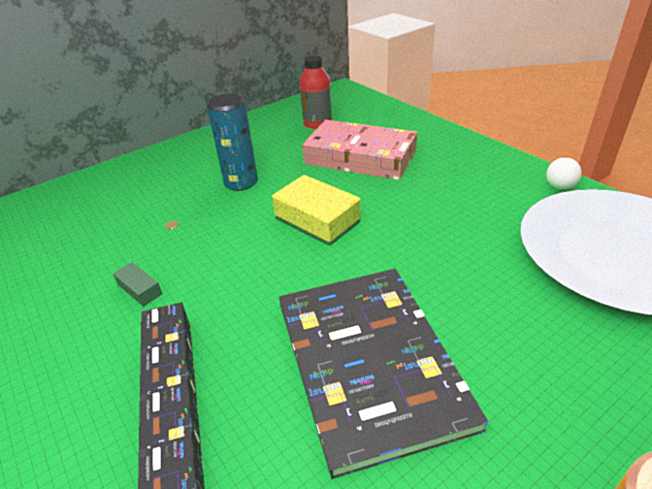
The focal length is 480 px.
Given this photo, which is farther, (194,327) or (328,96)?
(328,96)

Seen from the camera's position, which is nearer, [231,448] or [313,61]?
[231,448]

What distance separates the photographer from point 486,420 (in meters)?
0.41

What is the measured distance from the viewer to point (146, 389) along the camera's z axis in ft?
1.38

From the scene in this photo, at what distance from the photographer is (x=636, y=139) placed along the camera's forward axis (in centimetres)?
230.3

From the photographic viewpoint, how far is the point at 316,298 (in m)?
0.52

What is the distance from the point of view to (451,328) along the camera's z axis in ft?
1.65

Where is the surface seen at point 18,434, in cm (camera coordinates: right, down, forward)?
(-27.9, 17.3, 43.3)

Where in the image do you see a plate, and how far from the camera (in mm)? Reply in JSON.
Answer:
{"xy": [633, 252], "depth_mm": 570}

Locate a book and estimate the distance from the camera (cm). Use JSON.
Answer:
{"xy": [375, 373], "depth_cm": 44.6}

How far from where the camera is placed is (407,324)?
48.9 centimetres

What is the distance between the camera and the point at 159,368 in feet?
1.43

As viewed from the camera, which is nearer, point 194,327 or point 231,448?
point 231,448

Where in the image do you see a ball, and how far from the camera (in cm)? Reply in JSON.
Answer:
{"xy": [564, 174], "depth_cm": 65.6}

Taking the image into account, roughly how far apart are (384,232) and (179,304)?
0.906 feet

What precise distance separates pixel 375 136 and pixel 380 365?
42.1 cm

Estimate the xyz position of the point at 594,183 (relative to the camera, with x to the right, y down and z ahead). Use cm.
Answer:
(37.8, -8.5, 68.9)

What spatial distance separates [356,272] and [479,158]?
1.057 feet

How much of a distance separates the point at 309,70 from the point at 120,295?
1.596 ft

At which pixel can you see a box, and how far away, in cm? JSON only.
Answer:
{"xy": [361, 148], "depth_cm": 73.4}

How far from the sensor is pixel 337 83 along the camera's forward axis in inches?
40.65
